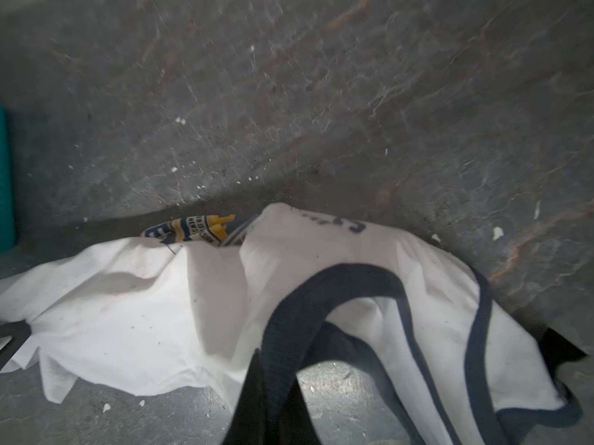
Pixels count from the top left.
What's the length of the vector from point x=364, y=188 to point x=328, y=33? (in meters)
about 0.152 meters
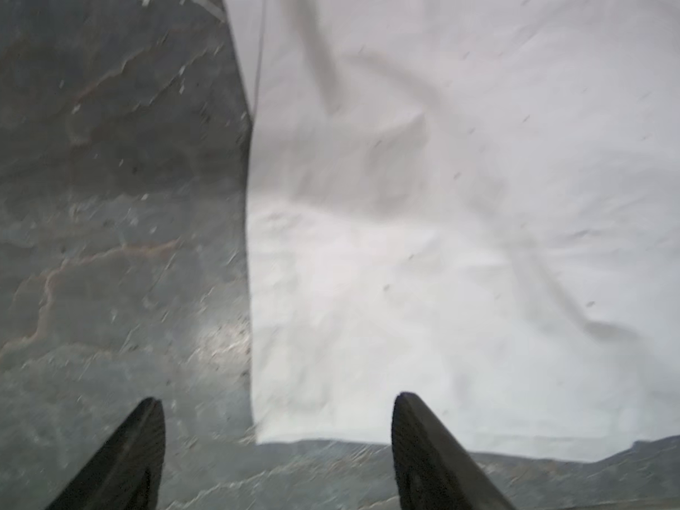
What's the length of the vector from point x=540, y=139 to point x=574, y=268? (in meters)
about 0.076 meters
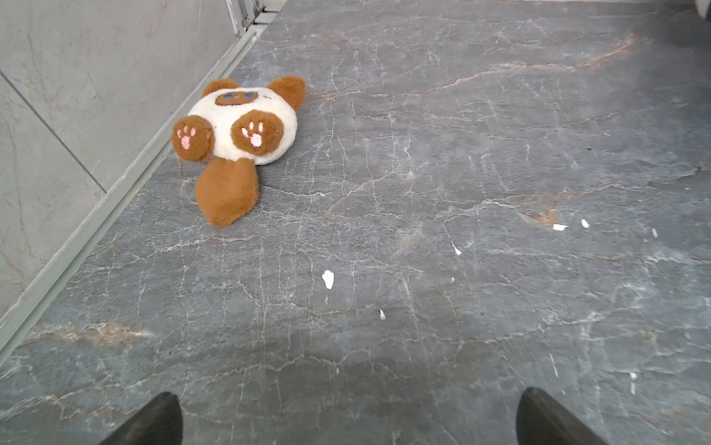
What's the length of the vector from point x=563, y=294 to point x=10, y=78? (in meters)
about 0.359 meters
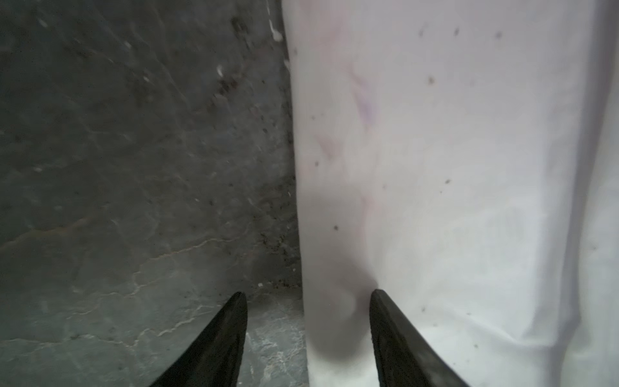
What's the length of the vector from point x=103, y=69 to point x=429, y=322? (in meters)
about 0.189 meters
